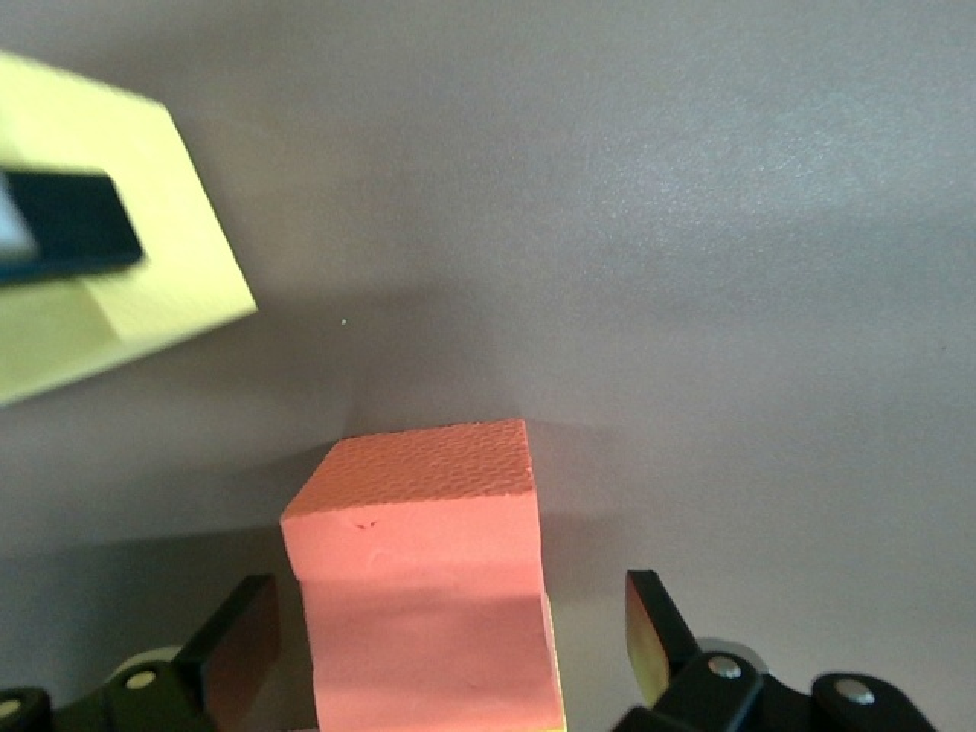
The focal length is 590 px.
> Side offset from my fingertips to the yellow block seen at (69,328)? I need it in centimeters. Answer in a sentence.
The TCP must translate sideways to align with the yellow block seen at (69,328), by 7.9 centimeters left.
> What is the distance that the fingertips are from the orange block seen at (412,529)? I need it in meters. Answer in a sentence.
The gap between the jaw tips and the orange block seen at (412,529) is about 0.042 meters.
